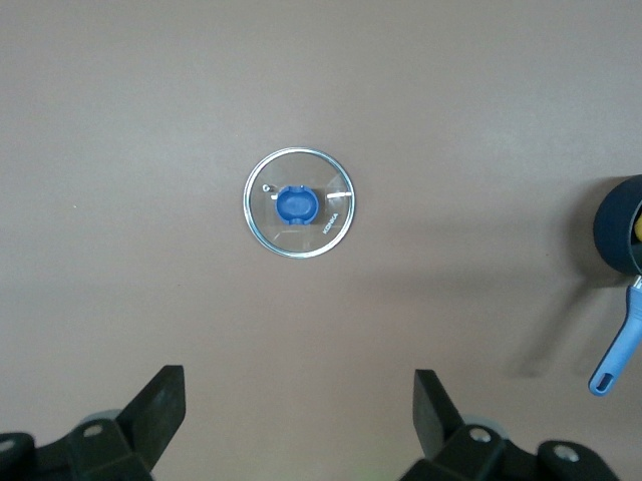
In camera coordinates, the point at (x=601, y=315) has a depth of 0.63 m.
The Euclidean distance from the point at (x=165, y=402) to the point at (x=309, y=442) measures 0.62 m.
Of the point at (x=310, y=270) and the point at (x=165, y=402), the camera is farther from the point at (x=310, y=270).
